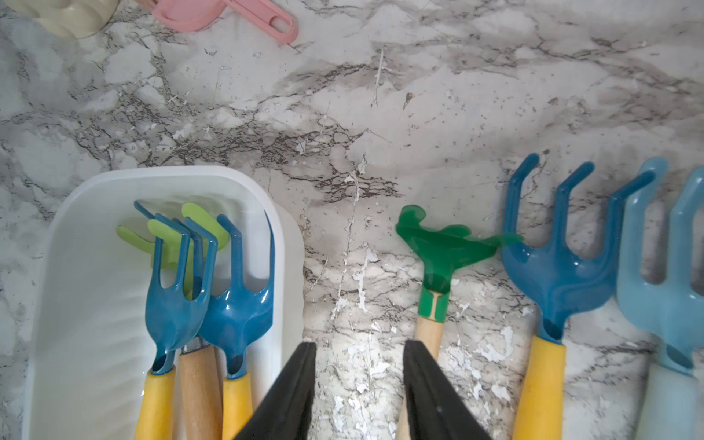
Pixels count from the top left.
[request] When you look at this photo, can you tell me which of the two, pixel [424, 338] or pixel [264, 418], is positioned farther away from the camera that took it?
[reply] pixel [424, 338]
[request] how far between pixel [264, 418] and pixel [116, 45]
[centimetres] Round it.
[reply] 33
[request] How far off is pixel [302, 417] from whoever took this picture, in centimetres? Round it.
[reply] 8
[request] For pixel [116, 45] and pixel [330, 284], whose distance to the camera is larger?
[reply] pixel [116, 45]
